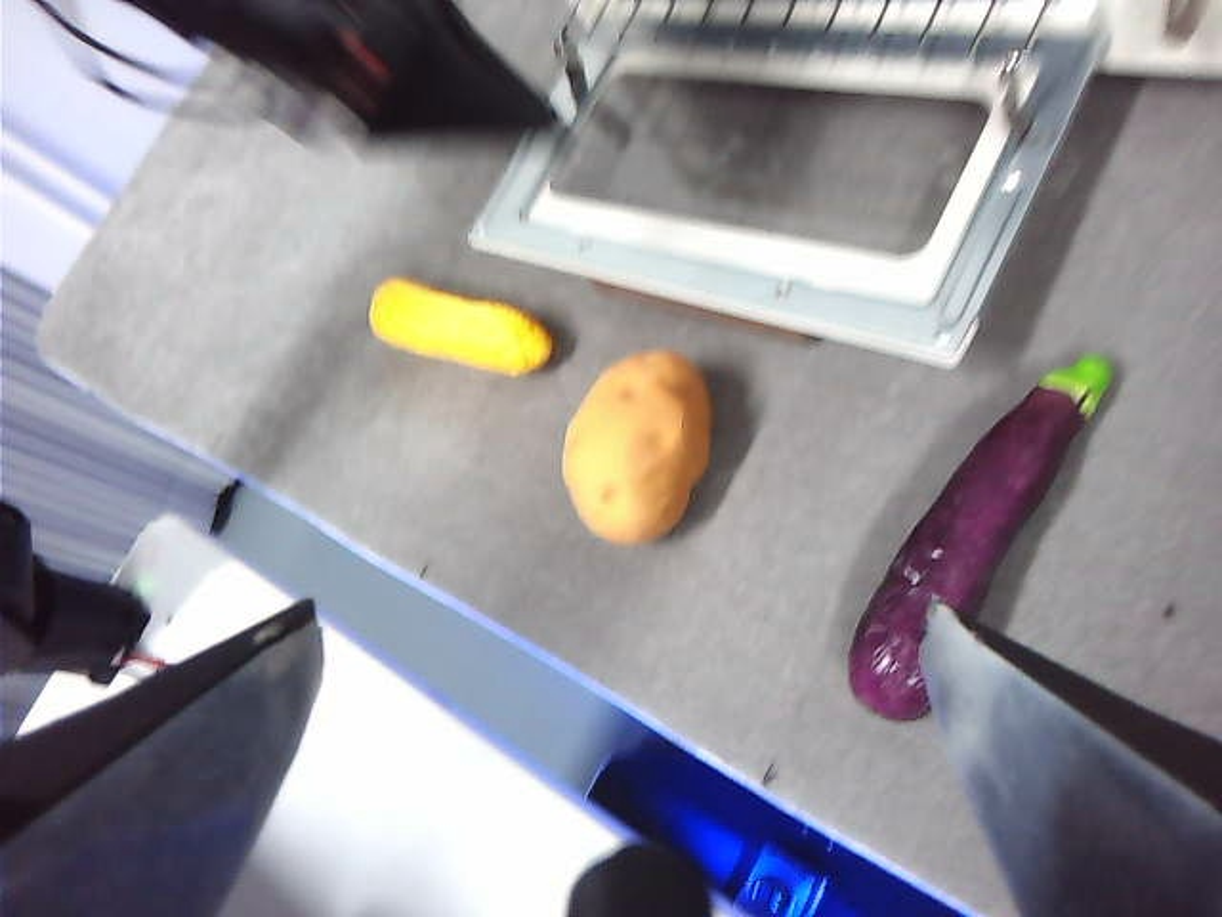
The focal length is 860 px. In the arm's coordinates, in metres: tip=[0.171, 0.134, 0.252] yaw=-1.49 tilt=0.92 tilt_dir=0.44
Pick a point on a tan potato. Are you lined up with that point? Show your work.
Tan potato: pixel (642, 421)
Where the gripper would land if lowered vertically: (880, 786)
Error right in the image ≈ -0.075 m
Error up in the image ≈ 0.148 m
Image right, in the arm's axes = (cos(yaw), sin(yaw)) = (cos(-1.49), sin(-1.49)) = (0.081, -0.997)
Image up, in the arm's axes = (-sin(yaw), cos(yaw)) = (0.997, 0.081)
Move = error right × image right + error up × image up = -0.075 × (0.081, -0.997) + 0.148 × (0.997, 0.081) = (0.141, 0.087) m
New position = tip + move = (0.171, 0.134) + (0.141, 0.087) = (0.312, 0.221) m
Distance to move = √(0.141² + 0.087²) = 0.166 m
Lined up (within 0.02 m)? 0.166 ≥ 0.02, so no
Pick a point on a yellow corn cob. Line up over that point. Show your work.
Yellow corn cob: pixel (422, 319)
Where the gripper would land if lowered vertically: (880, 786)
Error right in the image ≈ -0.222 m
Error up in the image ≈ 0.257 m
Image right, in the arm's axes = (cos(yaw), sin(yaw)) = (cos(-1.49), sin(-1.49)) = (0.081, -0.997)
Image up, in the arm's axes = (-sin(yaw), cos(yaw)) = (0.997, 0.081)
Move = error right × image right + error up × image up = -0.222 × (0.081, -0.997) + 0.257 × (0.997, 0.081) = (0.238, 0.242) m
New position = tip + move = (0.171, 0.134) + (0.238, 0.242) = (0.409, 0.376) m
Distance to move = √(0.238² + 0.242²) = 0.339 m
Lined up already (within 0.02 m)? 0.339 ≥ 0.02, so no
